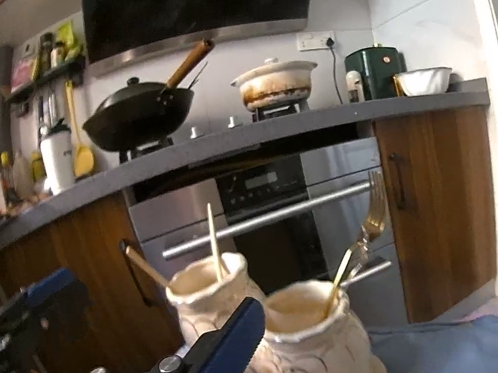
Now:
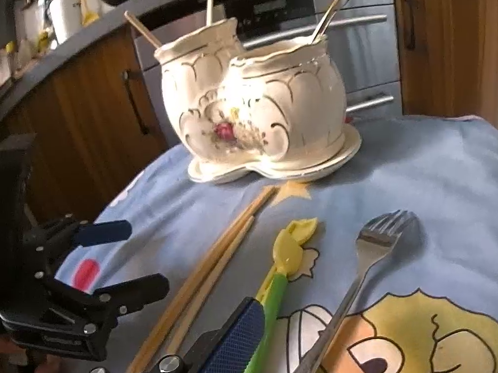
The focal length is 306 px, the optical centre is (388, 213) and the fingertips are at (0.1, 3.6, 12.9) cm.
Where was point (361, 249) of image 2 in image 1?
out of view
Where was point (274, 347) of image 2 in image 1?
out of view
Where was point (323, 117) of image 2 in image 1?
out of view
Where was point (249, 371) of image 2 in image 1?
out of view
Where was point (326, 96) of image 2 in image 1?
[356, 360]
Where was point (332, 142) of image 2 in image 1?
out of view
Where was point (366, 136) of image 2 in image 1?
[388, 360]
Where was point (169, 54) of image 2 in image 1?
[187, 308]
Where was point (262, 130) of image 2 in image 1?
out of view
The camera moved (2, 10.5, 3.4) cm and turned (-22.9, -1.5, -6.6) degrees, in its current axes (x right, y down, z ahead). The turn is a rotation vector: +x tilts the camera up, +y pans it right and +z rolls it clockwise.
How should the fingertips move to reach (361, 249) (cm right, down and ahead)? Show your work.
Match in image 1: out of view, so can't triangulate
Depth by eye ≈ 18.3 cm
Right of the camera = (x - centre x) × depth / focal length = (361 - 388) × 18.3 / 306 = -1.6 cm
Down from the camera = (y - centre y) × depth / focal length = (249 - 213) × 18.3 / 306 = 2.2 cm
From the fingertips = (right, down, depth) - fingertips = (-1.6, 2.2, 18.3) - (0.1, 3.6, 12.9) = (-1.7, -1.4, 5.4) cm
Between the fingers? no
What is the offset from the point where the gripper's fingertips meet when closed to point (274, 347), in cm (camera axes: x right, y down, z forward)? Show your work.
Match in image 1: out of view, so can't triangulate
Depth by eye ≈ 14.5 cm
Right of the camera ≈ -6.1 cm
Down from the camera ≈ 7.2 cm
From the fingertips = (right, down, depth) - fingertips = (-6.1, 7.2, 14.5) - (0.1, 3.6, 12.9) = (-6.2, 3.6, 1.6) cm
Between the fingers? no
